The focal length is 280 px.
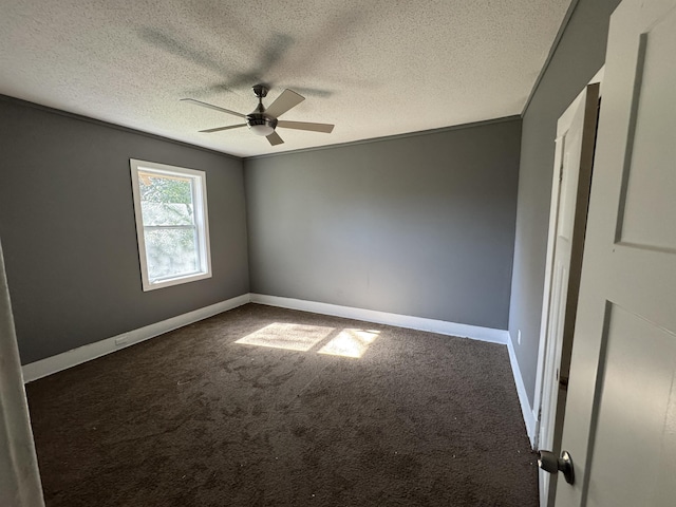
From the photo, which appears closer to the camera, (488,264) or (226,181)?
(488,264)

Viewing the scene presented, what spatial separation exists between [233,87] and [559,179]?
2.26m

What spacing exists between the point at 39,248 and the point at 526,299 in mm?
4198

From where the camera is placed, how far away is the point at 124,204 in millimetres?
3086

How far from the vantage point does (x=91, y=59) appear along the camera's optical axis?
70.1 inches

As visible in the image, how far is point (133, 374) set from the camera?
8.57 feet

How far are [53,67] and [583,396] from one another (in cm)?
314

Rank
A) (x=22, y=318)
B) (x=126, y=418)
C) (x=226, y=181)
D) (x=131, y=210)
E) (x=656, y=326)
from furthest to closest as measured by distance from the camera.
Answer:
1. (x=226, y=181)
2. (x=131, y=210)
3. (x=22, y=318)
4. (x=126, y=418)
5. (x=656, y=326)

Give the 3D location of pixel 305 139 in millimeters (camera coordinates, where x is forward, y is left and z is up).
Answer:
(3576, 410, 1446)

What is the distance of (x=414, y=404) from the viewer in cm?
219

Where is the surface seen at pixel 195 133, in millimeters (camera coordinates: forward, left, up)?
(3266, 1652, 1394)

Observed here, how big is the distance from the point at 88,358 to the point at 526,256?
425 centimetres

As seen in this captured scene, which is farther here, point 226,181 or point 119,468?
point 226,181

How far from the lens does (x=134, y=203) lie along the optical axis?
317 centimetres

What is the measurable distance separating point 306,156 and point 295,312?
2334 millimetres

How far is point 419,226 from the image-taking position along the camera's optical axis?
11.3 ft

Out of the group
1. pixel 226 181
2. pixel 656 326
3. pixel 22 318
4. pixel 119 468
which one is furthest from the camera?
pixel 226 181

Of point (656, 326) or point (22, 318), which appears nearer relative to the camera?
point (656, 326)

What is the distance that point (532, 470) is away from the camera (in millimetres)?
1599

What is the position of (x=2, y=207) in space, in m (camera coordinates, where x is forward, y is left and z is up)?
(2.33, 2.79, 0.38)

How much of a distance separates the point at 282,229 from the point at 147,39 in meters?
2.95

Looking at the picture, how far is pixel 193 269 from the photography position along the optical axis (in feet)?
13.2

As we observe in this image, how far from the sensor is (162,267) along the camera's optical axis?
3613 mm
